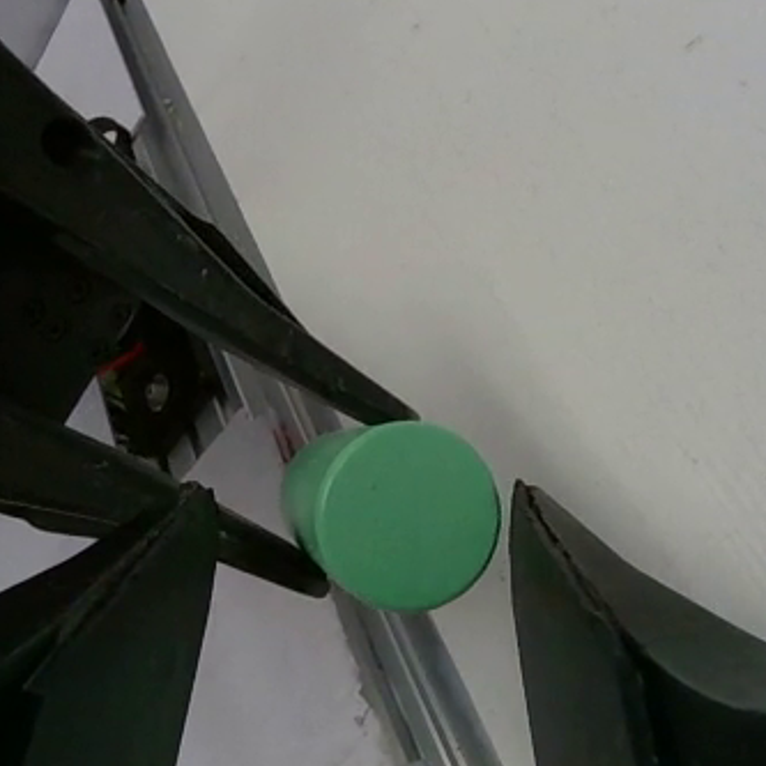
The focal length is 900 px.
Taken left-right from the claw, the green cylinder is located 5 mm to the right.
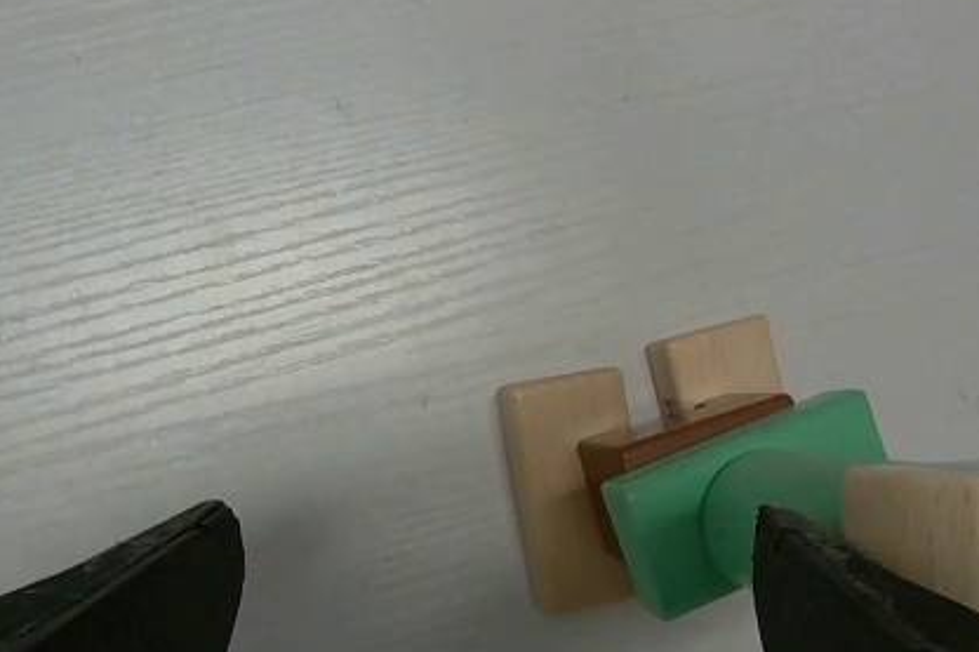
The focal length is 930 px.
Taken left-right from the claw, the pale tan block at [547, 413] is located 10 mm to the right.
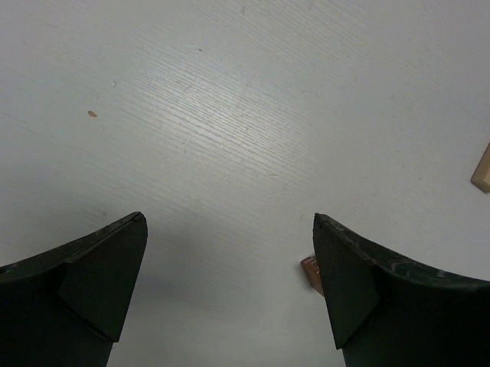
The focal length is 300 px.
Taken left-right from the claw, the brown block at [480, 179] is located 264 mm to the right.
